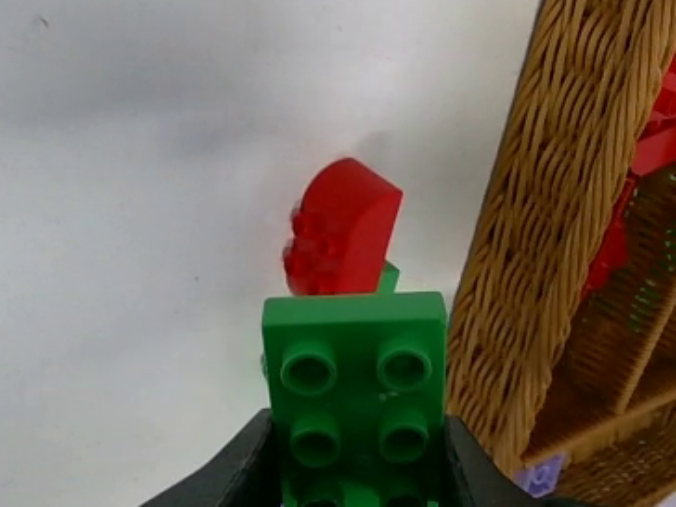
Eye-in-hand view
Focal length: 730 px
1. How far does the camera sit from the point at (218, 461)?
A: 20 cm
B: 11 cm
B
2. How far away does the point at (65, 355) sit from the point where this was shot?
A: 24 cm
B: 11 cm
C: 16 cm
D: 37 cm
A
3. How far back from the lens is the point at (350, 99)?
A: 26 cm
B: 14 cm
A
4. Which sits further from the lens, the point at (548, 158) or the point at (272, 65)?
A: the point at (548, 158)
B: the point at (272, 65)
A
